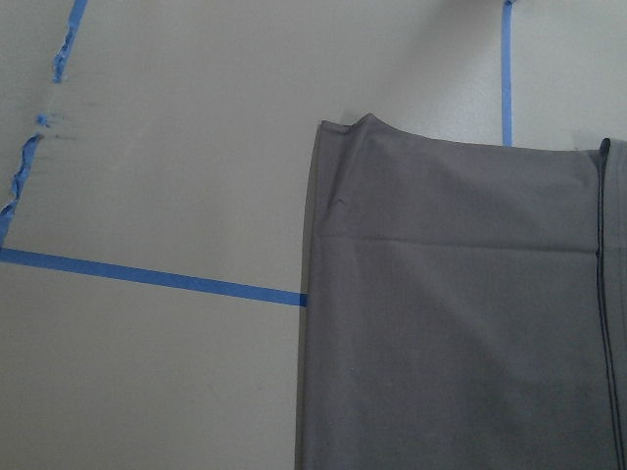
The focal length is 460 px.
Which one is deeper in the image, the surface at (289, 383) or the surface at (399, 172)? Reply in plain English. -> Looks like the surface at (399, 172).
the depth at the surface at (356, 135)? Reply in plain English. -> Roughly 39.8 cm.
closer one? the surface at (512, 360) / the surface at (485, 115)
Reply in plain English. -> the surface at (512, 360)
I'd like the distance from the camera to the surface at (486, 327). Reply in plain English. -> The depth is 36.9 cm.
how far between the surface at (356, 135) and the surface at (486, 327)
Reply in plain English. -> Best guess: 19.4 cm.
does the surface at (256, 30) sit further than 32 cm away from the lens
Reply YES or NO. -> YES
